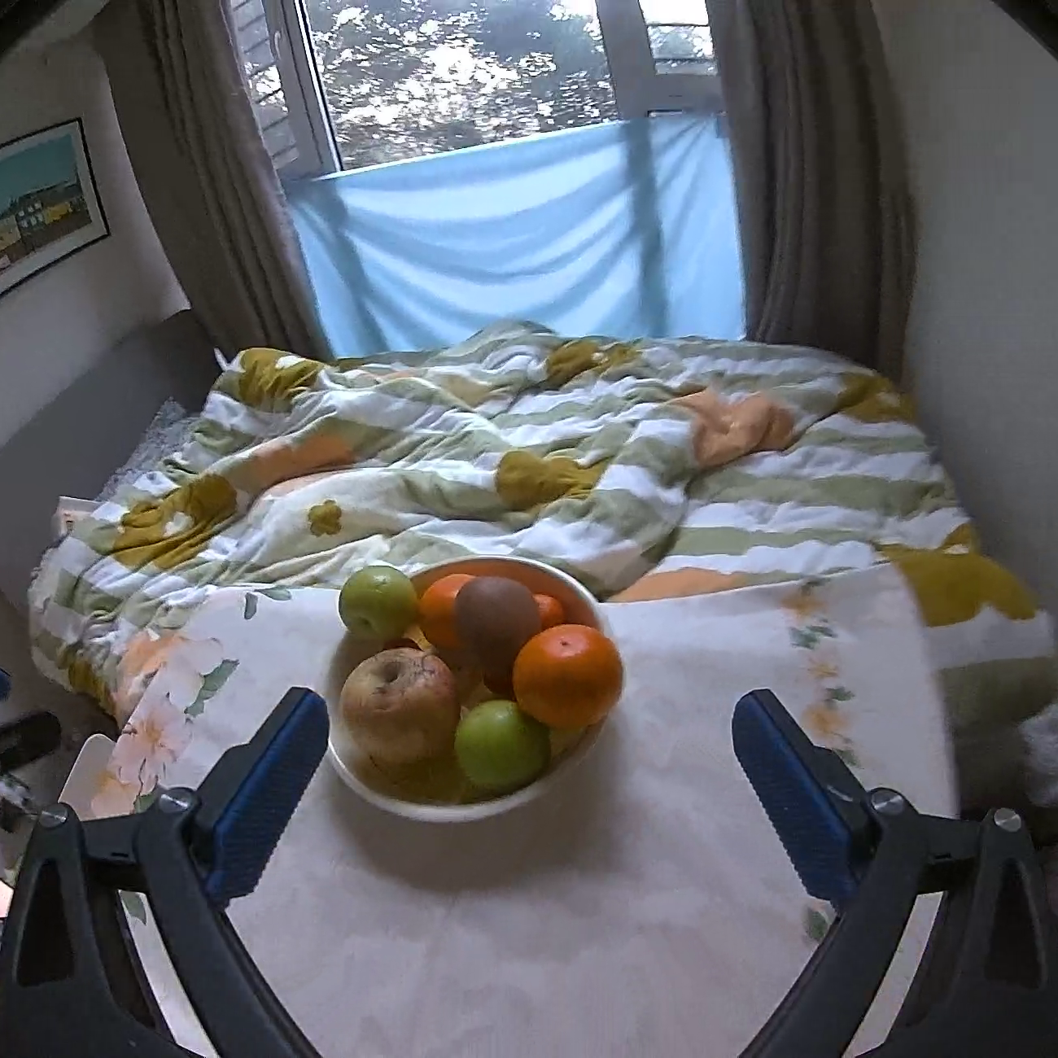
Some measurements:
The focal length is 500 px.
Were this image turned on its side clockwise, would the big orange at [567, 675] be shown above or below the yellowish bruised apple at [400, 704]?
below
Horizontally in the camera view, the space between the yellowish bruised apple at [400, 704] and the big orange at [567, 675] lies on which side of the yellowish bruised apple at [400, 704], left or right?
right
